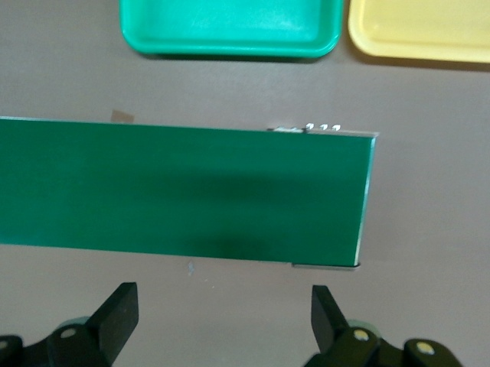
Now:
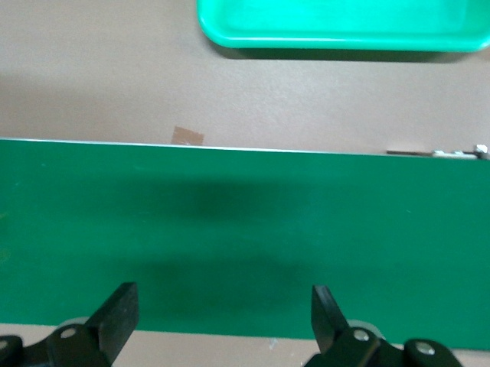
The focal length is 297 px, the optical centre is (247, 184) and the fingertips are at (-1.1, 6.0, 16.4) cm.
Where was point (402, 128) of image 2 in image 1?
[275, 110]
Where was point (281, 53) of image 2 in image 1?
[186, 56]
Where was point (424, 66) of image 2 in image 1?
[291, 66]
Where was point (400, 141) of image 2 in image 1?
[273, 119]
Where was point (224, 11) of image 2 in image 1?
[143, 25]
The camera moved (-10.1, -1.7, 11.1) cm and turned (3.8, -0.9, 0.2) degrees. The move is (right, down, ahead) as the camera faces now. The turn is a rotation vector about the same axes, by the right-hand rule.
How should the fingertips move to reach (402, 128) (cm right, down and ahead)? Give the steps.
Same point in image 1: (275, 110)
Lens distortion: small
Without the rotation = (275, 110) rotated by (-3.8, 0.9, -0.2) degrees = (279, 130)
Disparity in x = 279 - 402 = -123 px
Pixels from centre = 279 - 247 = 32 px
Depth = (focal length × move right - pixels from centre × move ahead) / disparity = (297 × (-10.1) - 32 × 11.1) / (-123) = (-2999.7 - 355.2) / (-123) = -3354.9 / (-123) = 27.3 cm
Right of the camera ≈ 14.4 cm
Down from the camera ≈ -5.2 cm
Offset = (right, down, depth) - fingertips = (14.4, -5.2, 27.3) - (-1.1, 6.0, 16.4) = (15.5, -11.2, 10.9) cm
Between the fingers? no
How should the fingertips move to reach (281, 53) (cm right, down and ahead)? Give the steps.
Same point in image 1: (186, 56)
Lens distortion: small
Without the rotation = (186, 56) rotated by (-3.8, 0.9, -0.2) degrees = (192, 79)
Disparity in x = 192 - 281 = -89 px
Pixels from centre = 192 - 247 = -55 px
Depth = (focal length × move right - pixels from centre × move ahead) / disparity = (297 × (-10.1) - (-55) × 11.1) / (-89) = (-2999.7 - (-610.5)) / (-89) = -2389.2 / (-89) = 26.8 cm
Right of the camera = (x - centre x) × depth / focal length = (281 - 247) × 26.8 / 297 = 3.1 cm
Down from the camera = (y - centre y) × depth / focal length = (53 - 184) × 26.8 / 297 = -11.8 cm
Offset = (right, down, depth) - fingertips = (3.1, -11.8, 26.8) - (-1.1, 6.0, 16.4) = (4.2, -17.8, 10.4) cm
Between the fingers? no
